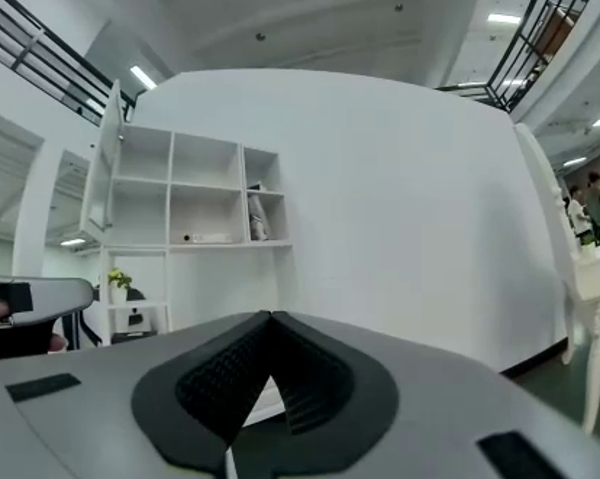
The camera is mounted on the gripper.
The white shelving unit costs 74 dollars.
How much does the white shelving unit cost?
The white shelving unit costs 74 dollars.
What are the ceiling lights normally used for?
Lighting up the room
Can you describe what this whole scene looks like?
A gripper with dark, ridged fingers points toward a white partition wall inside a large indoor space. White shelving with an open door stands on the left, holding just a few items. Railings of an upper level and ceiling lights are visible above, and a few people are off to the right.
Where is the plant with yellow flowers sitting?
On a white shelf, below the upper cubbies
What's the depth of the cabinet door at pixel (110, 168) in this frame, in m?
around 0.72 m
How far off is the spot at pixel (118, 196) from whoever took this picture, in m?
around 0.93 m
